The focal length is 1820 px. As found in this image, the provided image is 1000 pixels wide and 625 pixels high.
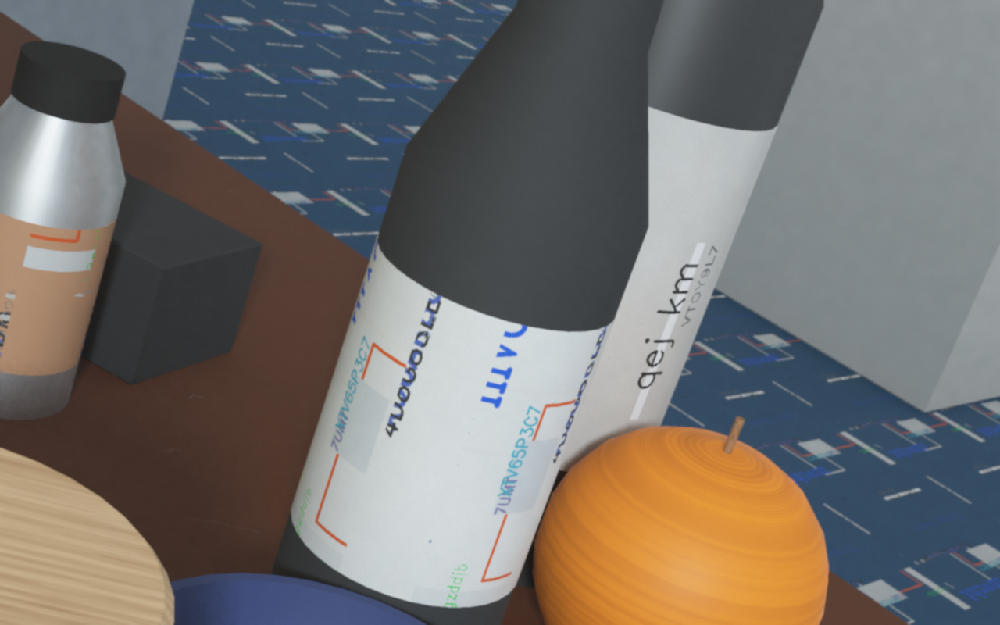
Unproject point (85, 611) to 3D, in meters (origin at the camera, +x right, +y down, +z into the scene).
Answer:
(-0.061, 0.044, 0.268)

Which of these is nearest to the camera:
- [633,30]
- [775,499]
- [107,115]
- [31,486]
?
[31,486]

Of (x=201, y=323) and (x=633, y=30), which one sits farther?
(x=201, y=323)

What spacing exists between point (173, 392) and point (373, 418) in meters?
0.180

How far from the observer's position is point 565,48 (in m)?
0.398

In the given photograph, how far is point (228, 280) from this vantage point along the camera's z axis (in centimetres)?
60.4

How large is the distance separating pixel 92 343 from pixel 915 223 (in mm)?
2925

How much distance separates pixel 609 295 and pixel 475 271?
0.112 feet

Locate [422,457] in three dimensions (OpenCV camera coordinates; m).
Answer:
(-0.018, 0.033, 0.419)

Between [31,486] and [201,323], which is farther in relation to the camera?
[201,323]

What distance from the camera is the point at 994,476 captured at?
318.5cm

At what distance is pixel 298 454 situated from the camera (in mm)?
574

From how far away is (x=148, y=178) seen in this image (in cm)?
76.3

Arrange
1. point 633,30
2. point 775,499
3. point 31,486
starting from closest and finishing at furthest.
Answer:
point 31,486 → point 633,30 → point 775,499

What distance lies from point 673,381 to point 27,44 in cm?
21.1

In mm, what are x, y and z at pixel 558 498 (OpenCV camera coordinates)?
(16, 50, 492)

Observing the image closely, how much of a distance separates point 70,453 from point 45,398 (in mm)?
22

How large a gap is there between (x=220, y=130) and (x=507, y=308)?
324.8 centimetres

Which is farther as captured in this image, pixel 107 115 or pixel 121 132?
pixel 121 132

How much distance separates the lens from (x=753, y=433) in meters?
3.008

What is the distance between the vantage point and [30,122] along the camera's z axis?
50.9 cm

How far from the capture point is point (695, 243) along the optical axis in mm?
510

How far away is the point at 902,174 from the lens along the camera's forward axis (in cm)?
337.3
